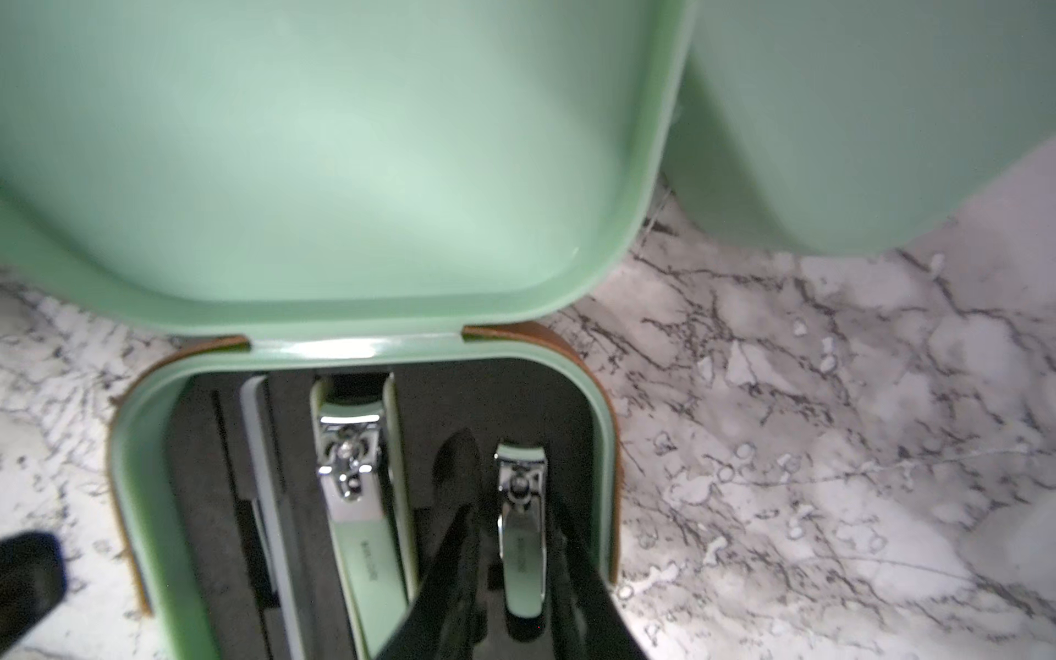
camera to the large clipper near [361, 515] distance pls
Measure in mm.

It's roughly 88 millimeters from the lens.

Can I get the width of the small clipper near [520, 549]? Measure in mm.

Looks like 12 millimeters.

Farther one, the open case near [143, 457] or the lid?

The open case.

Which of the small clipper near [520, 549] and the plain case near [857, 114] is at the front, depth-wise?

Looks like the plain case.

Say how far the plain case near [857, 114] is from the small clipper near [520, 549]. Measure in mm.

Around 113 millimeters.

